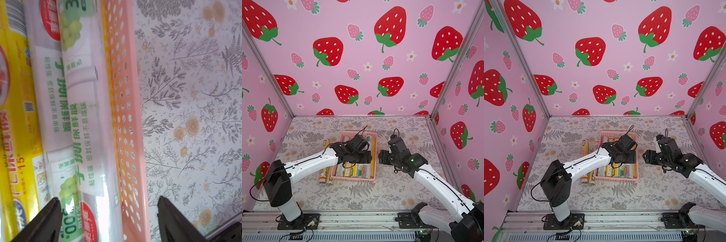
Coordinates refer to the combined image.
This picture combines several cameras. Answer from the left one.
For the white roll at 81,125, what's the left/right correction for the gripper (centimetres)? Probably 3.3 centimetres left.
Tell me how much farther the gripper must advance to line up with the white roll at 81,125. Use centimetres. Looks like 6.9 centimetres.
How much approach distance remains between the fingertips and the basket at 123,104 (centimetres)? It's 10.9 centimetres.
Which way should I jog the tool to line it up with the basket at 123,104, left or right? Pretty sure it's right.
